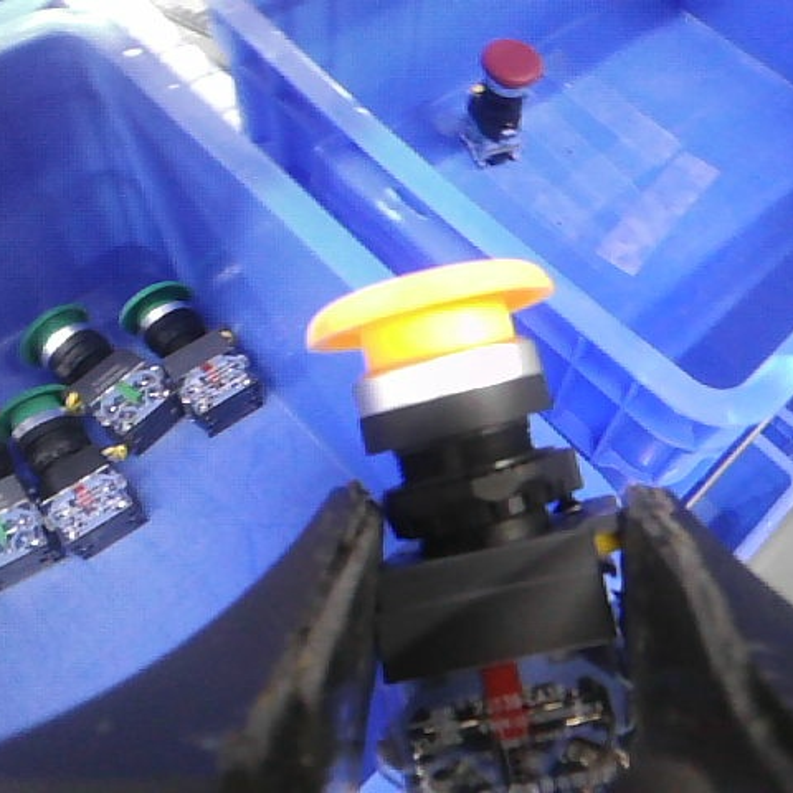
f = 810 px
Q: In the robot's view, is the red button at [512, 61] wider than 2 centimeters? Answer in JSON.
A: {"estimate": true}
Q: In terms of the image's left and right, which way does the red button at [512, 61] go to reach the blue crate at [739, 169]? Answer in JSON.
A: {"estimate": "right"}
